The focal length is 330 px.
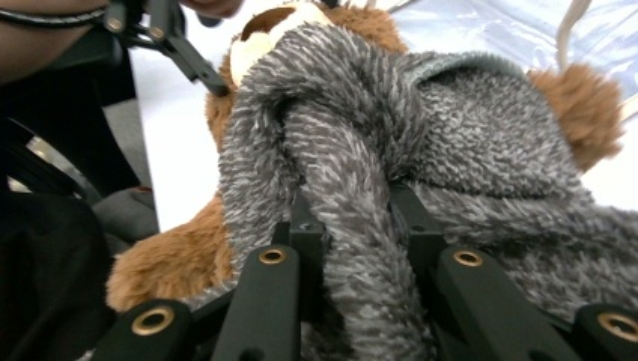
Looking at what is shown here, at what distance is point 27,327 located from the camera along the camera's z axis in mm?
234

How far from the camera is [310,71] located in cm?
8.6

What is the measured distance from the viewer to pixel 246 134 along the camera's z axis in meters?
0.09

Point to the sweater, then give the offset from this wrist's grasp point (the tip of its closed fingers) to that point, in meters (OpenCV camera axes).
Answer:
(467, 136), offset (0.038, -0.020, -0.010)

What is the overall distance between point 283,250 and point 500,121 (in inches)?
3.42

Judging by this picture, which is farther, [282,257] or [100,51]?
[100,51]

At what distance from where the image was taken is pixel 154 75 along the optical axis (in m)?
0.39

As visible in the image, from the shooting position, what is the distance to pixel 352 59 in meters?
0.09

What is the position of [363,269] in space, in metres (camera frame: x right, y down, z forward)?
(0.010, 0.020, 0.072)

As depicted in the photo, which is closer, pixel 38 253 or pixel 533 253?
pixel 533 253

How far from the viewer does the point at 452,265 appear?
67mm

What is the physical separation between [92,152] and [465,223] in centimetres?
54.1

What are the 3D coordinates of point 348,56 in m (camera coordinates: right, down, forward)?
(0.008, -0.034, 0.088)

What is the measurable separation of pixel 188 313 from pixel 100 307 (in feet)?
0.83

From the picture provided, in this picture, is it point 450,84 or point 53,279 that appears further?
point 53,279

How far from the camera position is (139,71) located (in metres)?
0.41

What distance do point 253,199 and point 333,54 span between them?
1.83 inches

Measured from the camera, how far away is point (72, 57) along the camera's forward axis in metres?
0.39
